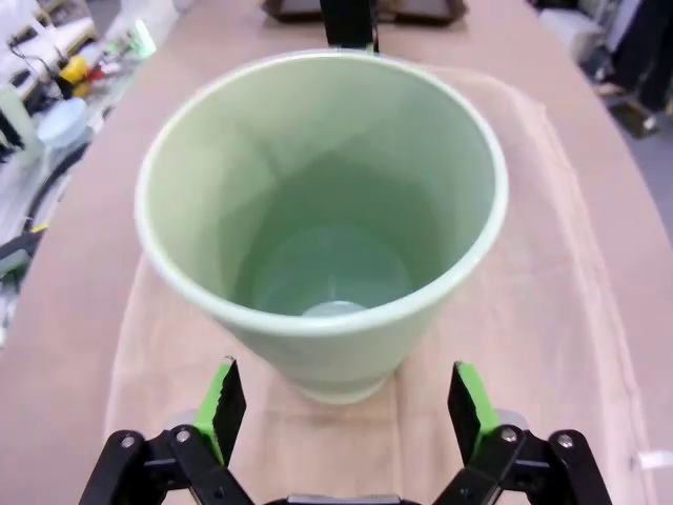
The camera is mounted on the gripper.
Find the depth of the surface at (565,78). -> 37.6 cm.
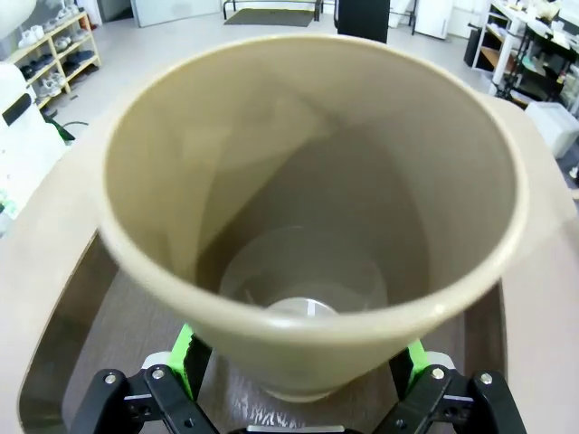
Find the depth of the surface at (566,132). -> 139.6 cm.
